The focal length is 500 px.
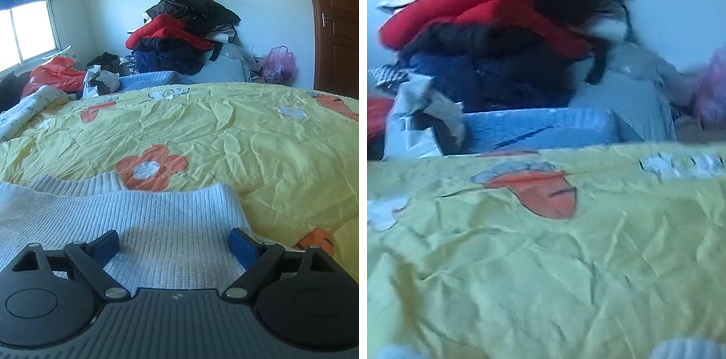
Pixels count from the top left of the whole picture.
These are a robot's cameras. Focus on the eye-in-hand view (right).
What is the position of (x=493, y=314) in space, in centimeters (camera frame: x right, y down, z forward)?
(-3.3, 8.3, 30.1)

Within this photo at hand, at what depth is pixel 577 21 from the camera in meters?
1.738

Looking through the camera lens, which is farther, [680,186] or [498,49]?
[498,49]

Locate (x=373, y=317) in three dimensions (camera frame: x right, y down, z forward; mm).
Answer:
(-108, 84, 291)

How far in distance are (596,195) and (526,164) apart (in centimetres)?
14.3

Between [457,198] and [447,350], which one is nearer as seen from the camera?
[447,350]

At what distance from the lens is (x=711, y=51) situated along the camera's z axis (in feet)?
6.920

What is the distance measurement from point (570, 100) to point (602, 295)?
56.61 inches

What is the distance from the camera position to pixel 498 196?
457 millimetres

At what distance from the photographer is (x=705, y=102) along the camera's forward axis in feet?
6.229

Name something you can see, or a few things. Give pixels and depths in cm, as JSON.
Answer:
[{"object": "yellow flowered bedspread", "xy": [588, 262], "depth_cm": 35.8}]

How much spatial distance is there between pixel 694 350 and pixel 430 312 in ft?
0.538

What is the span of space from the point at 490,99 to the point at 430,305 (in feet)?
4.083

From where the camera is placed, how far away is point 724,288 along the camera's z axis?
0.319m

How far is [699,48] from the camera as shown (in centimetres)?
211.5

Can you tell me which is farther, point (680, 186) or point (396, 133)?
point (396, 133)

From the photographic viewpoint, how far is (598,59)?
5.803ft

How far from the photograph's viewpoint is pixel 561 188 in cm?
47.9
